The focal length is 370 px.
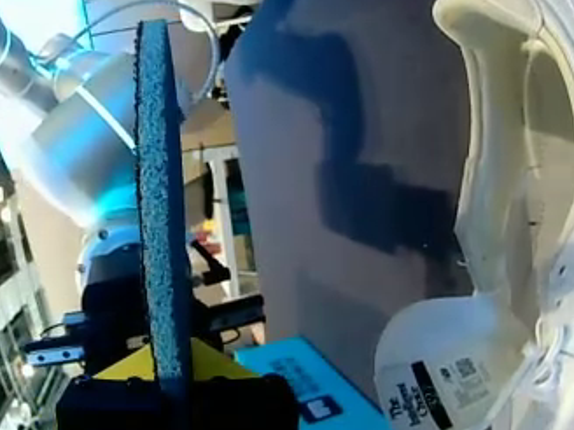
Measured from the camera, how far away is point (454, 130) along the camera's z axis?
11.31 inches

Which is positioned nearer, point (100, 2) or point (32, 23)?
point (32, 23)

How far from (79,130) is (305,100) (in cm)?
34.9

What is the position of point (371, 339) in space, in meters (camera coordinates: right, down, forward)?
(0.122, 0.165, 0.474)

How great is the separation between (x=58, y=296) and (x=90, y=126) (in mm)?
2346

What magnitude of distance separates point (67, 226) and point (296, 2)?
6.913 ft

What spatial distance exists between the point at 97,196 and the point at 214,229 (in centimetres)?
164.7

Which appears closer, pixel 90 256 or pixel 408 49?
pixel 90 256

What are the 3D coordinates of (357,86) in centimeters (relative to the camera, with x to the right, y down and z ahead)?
(8.8, -14.4, 40.7)

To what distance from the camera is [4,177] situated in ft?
17.32

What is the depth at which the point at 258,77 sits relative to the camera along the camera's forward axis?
71.9cm

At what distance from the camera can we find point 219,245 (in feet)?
6.08

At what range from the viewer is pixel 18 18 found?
1.17 meters

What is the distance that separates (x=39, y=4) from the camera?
118.7cm

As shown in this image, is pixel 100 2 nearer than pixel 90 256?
No

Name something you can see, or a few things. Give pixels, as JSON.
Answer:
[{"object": "white shoe", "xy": [541, 226]}]

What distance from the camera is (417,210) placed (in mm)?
358

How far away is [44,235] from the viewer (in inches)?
77.92
